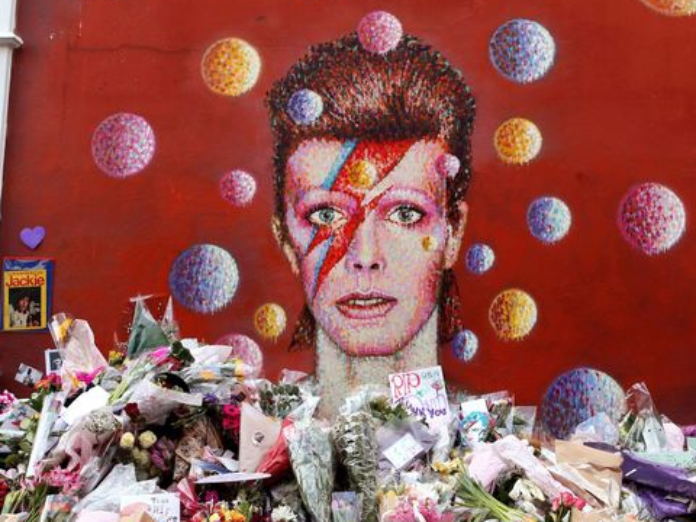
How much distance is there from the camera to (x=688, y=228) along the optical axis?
716 cm

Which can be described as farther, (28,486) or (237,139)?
(237,139)

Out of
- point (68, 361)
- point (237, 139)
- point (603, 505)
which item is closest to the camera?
point (603, 505)

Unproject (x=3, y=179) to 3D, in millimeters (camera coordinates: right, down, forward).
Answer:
(-2815, -668, 7622)

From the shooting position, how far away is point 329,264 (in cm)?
729

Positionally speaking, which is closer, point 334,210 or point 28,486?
point 28,486

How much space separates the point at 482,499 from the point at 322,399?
7.74ft

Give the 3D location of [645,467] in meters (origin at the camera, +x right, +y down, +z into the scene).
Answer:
(1.74, 1.20, 5.19)

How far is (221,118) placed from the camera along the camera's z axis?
7506 millimetres

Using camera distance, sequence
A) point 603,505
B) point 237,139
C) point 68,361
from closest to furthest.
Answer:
point 603,505 < point 68,361 < point 237,139

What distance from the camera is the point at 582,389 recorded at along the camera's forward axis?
703 centimetres

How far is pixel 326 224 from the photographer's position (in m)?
7.31

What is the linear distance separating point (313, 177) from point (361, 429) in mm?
2729

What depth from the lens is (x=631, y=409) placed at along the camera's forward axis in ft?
22.3

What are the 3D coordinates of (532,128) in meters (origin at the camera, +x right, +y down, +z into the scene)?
(1.49, -1.07, 7.31)

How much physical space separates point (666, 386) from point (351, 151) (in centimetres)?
311

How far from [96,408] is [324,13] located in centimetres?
383

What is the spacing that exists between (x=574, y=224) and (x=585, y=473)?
2568 millimetres

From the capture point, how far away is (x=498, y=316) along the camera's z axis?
7.16m

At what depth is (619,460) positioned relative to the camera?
532 cm

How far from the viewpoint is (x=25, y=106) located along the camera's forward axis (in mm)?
7707

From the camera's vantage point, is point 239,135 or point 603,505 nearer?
point 603,505

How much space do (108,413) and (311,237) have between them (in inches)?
103
